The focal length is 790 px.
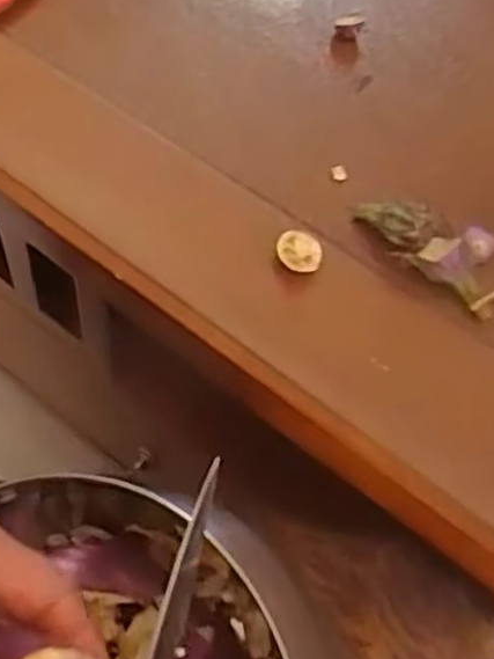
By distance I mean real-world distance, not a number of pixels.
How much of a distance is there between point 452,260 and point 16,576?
0.763 feet

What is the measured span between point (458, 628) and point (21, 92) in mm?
384

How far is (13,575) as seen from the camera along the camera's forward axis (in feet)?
0.760

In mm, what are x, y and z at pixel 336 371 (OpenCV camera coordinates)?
(38, 17, 370)

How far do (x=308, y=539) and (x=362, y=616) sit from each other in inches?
1.51

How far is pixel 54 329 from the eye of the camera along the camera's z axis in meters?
0.590

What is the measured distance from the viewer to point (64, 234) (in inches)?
14.52

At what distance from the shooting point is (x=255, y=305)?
369 millimetres

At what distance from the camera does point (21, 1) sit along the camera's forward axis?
1.397 ft

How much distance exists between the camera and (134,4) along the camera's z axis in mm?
437

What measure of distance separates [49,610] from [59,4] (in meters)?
0.341

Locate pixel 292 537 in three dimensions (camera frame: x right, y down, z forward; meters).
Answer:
(0.018, 0.092, 0.373)

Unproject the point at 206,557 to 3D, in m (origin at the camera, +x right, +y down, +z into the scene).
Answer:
(-0.019, 0.095, 0.347)

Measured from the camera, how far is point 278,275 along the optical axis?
0.376m

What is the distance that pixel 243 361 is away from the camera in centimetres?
35.5

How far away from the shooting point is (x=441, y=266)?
0.370 meters
